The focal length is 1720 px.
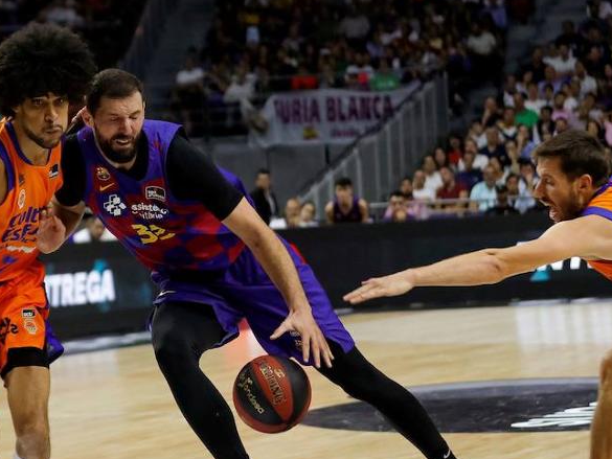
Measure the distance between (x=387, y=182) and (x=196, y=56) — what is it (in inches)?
188

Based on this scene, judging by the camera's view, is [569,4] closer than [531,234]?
No

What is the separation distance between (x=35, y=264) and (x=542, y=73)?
15.9m

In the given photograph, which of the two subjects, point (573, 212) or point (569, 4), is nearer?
point (573, 212)

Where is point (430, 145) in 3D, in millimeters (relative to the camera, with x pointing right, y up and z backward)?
(1562, 1053, -21871)

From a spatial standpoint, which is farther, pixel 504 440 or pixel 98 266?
pixel 98 266

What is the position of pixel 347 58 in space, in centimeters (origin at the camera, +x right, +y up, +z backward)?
(57, 237, -2391)

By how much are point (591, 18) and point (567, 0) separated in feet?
6.37

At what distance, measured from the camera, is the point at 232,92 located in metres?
23.2

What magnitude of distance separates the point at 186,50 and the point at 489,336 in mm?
11661

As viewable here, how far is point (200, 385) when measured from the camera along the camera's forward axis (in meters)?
6.16

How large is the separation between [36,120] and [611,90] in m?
15.8

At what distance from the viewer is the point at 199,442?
30.8 ft

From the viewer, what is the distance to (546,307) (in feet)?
58.6

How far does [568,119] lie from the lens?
20.5 metres

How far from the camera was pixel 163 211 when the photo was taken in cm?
631

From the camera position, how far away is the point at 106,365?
14.4 m

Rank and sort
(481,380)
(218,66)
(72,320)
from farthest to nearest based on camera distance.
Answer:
(218,66) > (72,320) > (481,380)

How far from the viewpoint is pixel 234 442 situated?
6157 millimetres

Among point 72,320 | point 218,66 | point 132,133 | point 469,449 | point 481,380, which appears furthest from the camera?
point 218,66

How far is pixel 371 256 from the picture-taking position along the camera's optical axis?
18.8m

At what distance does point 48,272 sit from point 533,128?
6680 mm

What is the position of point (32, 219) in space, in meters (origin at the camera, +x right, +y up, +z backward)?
(-1.00, 0.04, -6.28)
